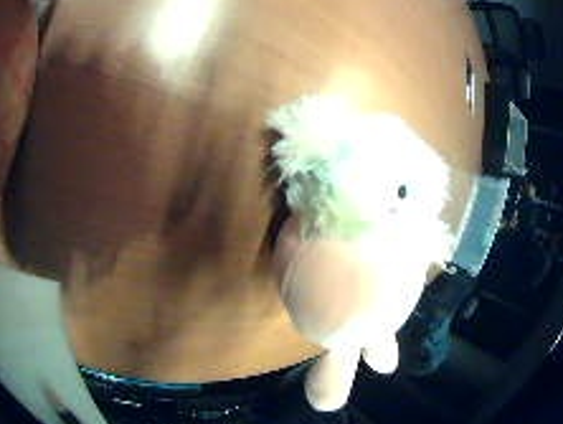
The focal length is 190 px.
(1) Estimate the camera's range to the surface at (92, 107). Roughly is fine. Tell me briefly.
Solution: It's roughly 6 centimeters from the lens.
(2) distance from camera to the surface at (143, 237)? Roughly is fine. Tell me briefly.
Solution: Looks like 10 centimeters.
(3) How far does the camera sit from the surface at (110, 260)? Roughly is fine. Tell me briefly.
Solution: It's 10 centimeters away.
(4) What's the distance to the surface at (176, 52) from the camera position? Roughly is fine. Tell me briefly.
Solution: About 6 centimeters from the camera.
